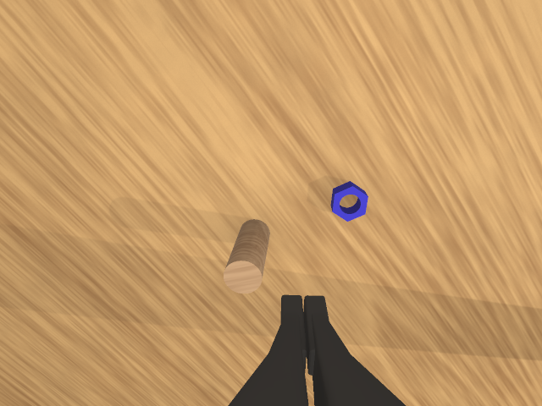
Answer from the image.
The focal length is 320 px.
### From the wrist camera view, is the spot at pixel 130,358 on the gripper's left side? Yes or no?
Yes

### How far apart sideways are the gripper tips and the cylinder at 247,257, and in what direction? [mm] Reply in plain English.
The TCP must translate sideways to align with the cylinder at 247,257, by 31 mm left.

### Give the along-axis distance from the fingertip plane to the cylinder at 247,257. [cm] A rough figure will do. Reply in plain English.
The forward offset of the cylinder at 247,257 from the gripper's fingertips along the gripper's pointing direction is 8 cm.

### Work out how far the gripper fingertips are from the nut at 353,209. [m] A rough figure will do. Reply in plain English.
Measured at the fingertips, my distance to the nut at 353,209 is 0.14 m.

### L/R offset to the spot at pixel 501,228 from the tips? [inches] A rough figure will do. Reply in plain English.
To be in line with the spot at pixel 501,228, the fingertips should slide 7 in right.

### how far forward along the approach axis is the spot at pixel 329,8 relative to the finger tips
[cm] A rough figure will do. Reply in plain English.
The gripper's remaining advance to be level with the spot at pixel 329,8 is 15 cm.

